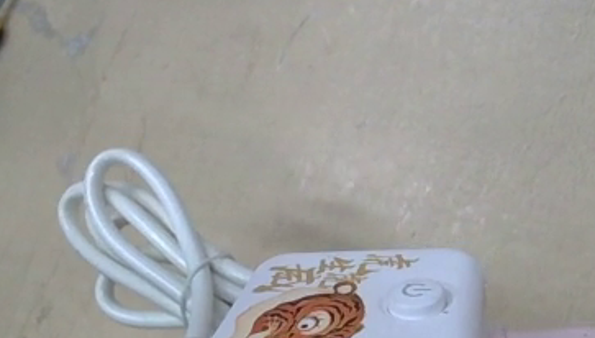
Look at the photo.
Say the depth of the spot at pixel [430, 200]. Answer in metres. It's roughly 0.308 m from the lens.
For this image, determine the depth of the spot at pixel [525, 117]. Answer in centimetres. I'd say 29.2 cm.
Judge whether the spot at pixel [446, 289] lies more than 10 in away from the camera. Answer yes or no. No
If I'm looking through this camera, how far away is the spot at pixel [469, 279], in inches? Approximately 6.1 in.
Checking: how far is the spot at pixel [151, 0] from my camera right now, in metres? Approximately 0.405 m.
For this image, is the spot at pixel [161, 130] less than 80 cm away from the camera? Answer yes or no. Yes
